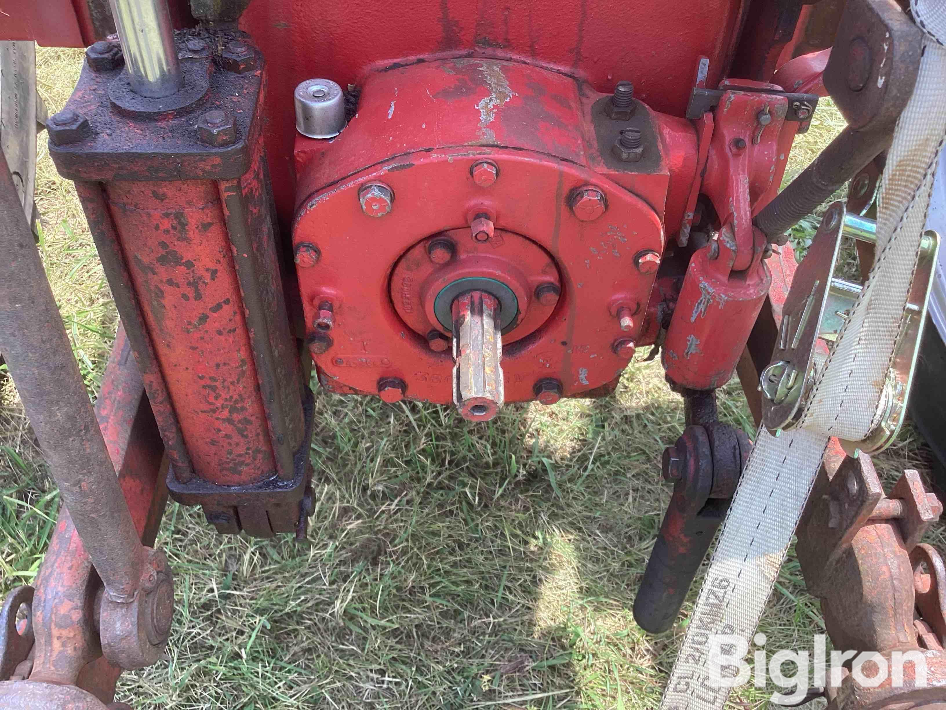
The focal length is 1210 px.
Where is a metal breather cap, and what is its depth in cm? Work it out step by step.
Position in the image: (320, 108)
Edges: (315, 79), (323, 137)
Apparent span = √((323 - 315)² + (137 - 79)²) = 59 px
True span ≈ 5.0 cm
Depth = focal length × true span / apparent span = 1210 × 5.0 / 59 = 102.5 cm
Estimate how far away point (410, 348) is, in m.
1.132
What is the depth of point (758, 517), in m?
1.079
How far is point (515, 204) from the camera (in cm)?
100.5
